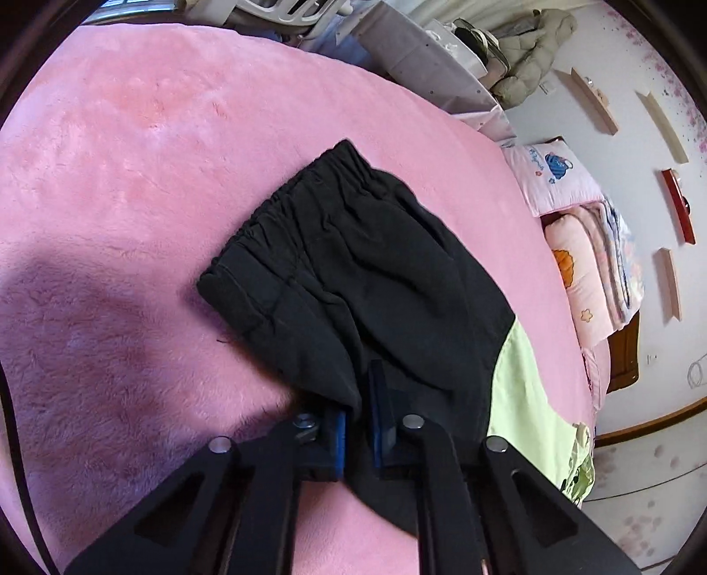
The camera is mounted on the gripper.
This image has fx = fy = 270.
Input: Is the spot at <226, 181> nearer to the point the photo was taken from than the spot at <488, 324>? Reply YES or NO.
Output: YES
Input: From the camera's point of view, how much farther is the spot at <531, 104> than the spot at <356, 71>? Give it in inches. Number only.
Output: 35.1
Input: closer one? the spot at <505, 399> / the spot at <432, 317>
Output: spot at <432, 317>
